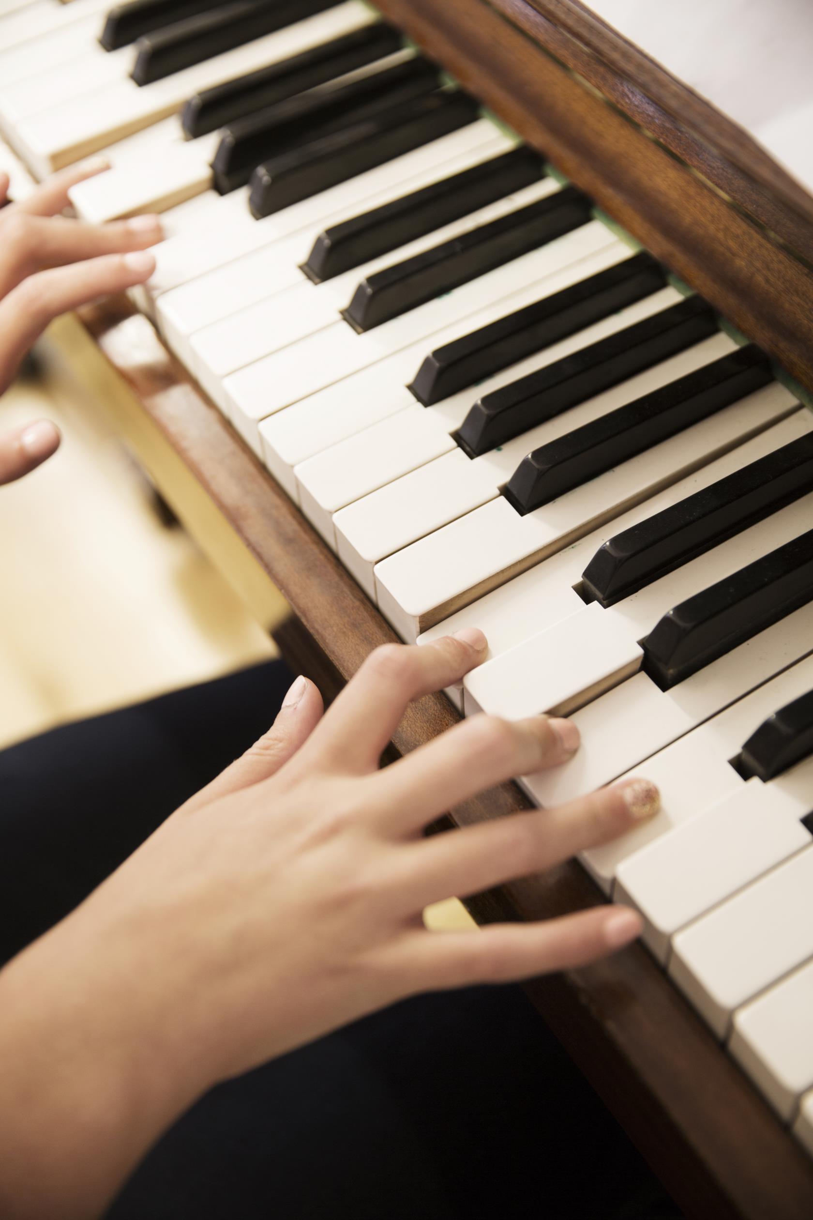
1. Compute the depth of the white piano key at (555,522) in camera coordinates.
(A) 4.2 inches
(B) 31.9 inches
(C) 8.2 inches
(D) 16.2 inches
(D)
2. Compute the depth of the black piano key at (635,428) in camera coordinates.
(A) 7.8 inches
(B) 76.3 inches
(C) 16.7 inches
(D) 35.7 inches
(C)
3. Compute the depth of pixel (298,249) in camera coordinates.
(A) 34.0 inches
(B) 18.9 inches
(B)
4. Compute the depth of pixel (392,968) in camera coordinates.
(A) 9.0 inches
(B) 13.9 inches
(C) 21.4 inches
(B)
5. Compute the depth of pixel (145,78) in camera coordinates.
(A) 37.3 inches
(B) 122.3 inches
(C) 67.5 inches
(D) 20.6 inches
(D)
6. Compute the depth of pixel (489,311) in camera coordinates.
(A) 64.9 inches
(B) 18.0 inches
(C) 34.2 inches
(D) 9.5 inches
(B)
